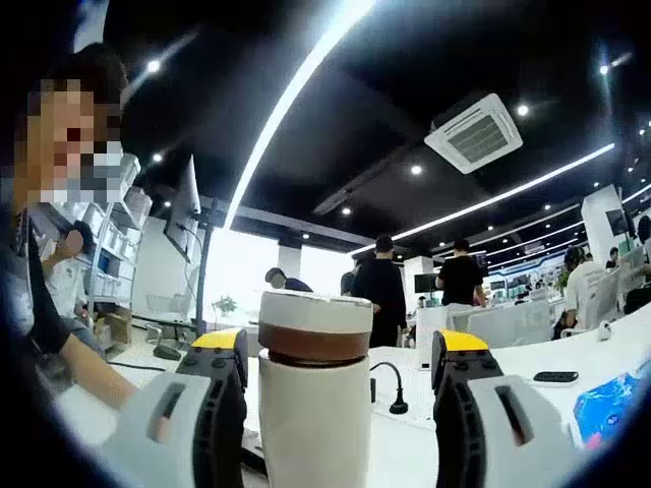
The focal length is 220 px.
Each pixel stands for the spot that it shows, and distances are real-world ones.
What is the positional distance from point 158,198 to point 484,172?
5.95 meters

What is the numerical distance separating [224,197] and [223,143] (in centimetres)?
133.3

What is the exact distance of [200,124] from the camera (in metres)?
1.97

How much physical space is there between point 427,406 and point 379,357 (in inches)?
21.07

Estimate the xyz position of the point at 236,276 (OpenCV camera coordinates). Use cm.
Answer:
(-201.5, 78.5, 396.2)

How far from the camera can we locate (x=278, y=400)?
0.252ft

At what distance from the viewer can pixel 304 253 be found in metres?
5.09

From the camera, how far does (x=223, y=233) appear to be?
4046mm

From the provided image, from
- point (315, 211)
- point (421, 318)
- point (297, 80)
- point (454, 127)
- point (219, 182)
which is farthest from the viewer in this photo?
point (315, 211)

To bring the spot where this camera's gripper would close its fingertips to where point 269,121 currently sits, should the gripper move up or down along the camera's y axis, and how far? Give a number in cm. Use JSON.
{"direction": "up", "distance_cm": 112.7}

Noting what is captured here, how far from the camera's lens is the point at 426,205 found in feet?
12.08

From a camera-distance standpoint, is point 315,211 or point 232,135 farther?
point 315,211

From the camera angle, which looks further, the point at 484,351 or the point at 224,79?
the point at 224,79

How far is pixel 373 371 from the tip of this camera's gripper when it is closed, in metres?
0.61

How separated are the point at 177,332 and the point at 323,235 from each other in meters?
3.91

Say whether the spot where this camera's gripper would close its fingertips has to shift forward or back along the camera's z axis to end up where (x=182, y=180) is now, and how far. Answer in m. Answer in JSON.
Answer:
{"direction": "forward", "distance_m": 0.530}

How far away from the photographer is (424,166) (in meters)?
2.73

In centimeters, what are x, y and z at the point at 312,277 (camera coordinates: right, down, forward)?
(-54.9, 93.0, 493.9)

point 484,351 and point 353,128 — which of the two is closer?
point 484,351

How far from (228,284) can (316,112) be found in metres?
3.46

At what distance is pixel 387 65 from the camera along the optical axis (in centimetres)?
145.6

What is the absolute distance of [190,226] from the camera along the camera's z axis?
0.86 m

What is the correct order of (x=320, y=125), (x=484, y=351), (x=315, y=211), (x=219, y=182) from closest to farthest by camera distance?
(x=484, y=351) → (x=320, y=125) → (x=219, y=182) → (x=315, y=211)

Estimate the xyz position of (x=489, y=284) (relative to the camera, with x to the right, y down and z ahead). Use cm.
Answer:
(412.7, 126.6, 461.4)

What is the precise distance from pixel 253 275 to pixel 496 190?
4990 millimetres

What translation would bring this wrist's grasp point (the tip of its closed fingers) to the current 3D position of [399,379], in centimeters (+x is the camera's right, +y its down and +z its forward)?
(10.6, 21.2, 19.8)

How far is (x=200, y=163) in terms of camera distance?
2605 mm
